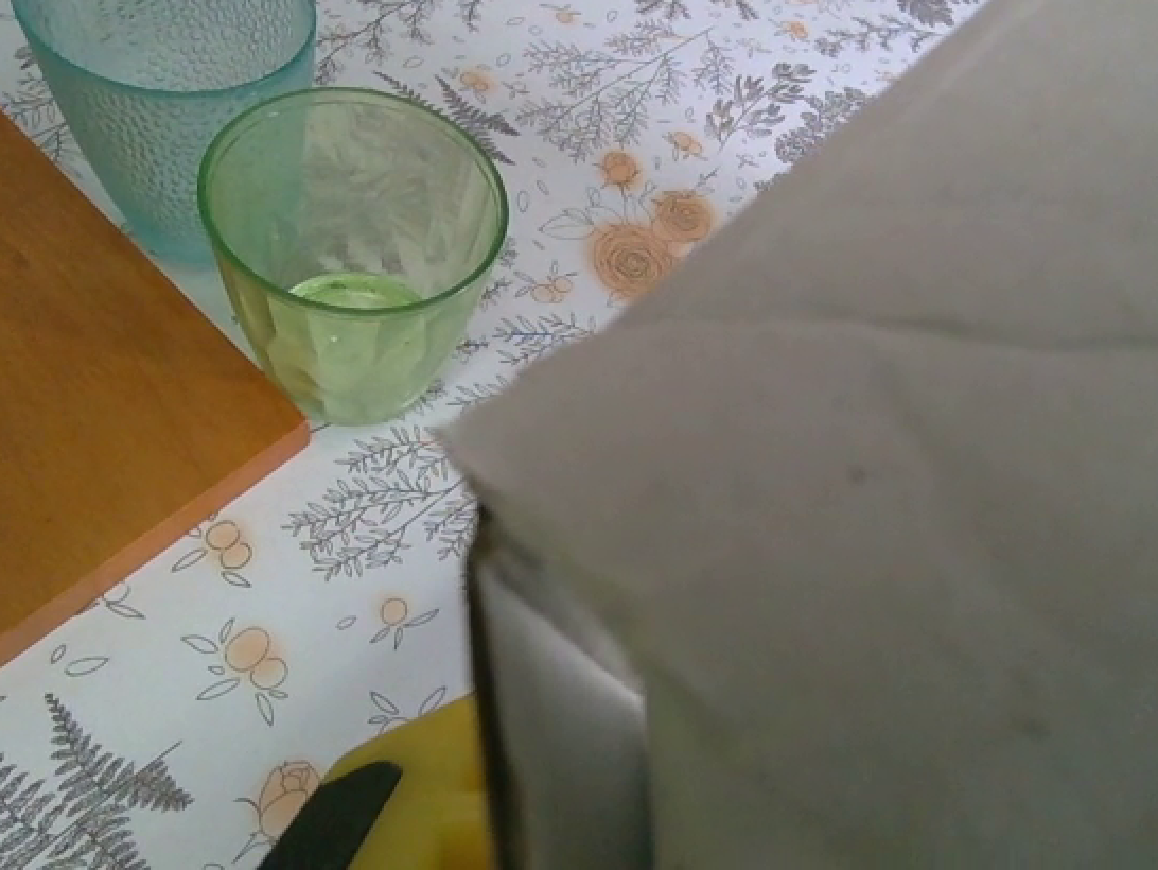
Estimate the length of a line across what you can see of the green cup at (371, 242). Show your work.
Actual span ≈ 8.2 cm
Opposite edges: (229, 296), (505, 193)
Span in the image = √((505 - 229)² + (296 - 193)²) = 295 px
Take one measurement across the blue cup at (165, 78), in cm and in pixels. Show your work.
Actual span ≈ 7.8 cm
Opposite edges: (69, 127), (312, 5)
Span in the image = √((312 - 69)² + (127 - 5)²) = 272 px
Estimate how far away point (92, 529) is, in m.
0.234
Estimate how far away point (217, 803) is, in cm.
22.6
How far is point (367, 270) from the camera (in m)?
0.314
